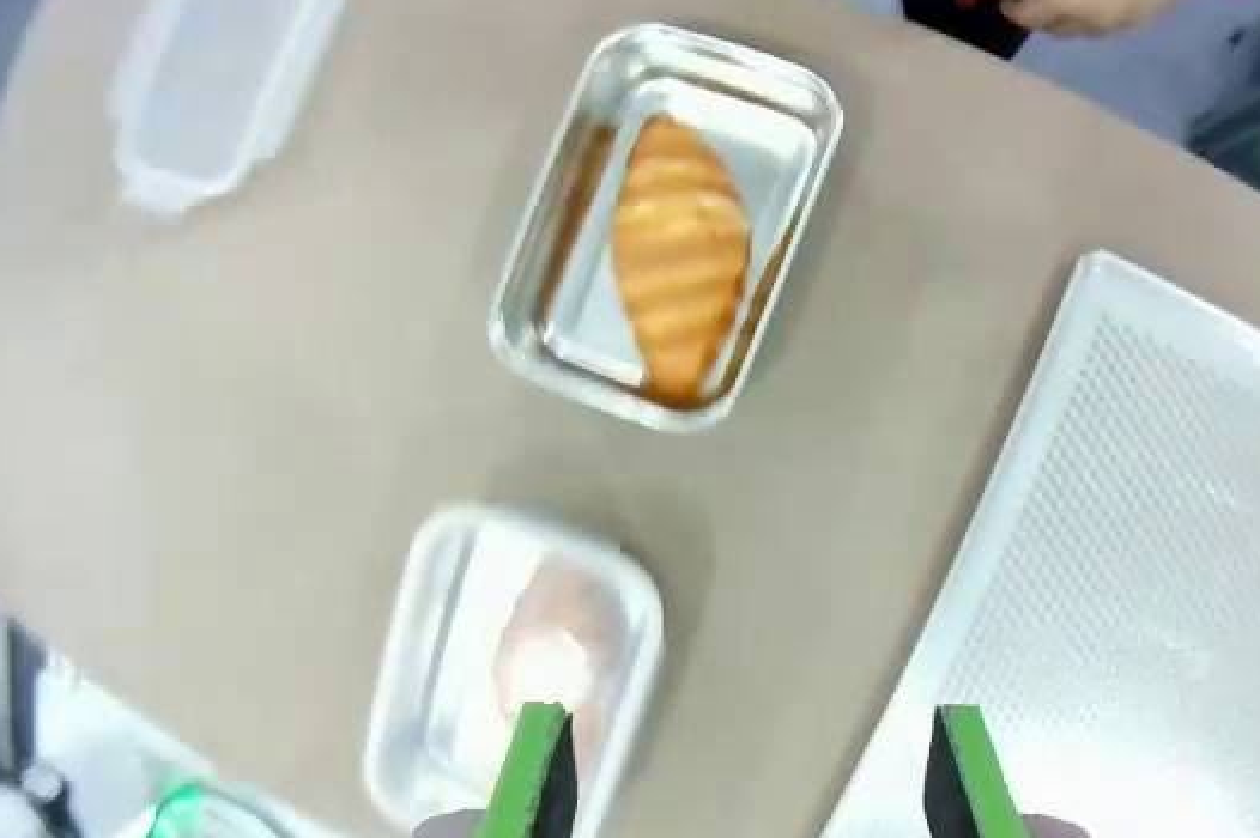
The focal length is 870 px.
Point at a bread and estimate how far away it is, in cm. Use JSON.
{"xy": [676, 221], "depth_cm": 39.7}
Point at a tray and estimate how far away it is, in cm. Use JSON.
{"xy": [1194, 568], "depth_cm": 45.1}
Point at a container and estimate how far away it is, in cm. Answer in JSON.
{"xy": [767, 113], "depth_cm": 42.5}
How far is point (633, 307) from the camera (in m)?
0.415
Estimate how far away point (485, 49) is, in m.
0.434
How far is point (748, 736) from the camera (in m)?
0.476
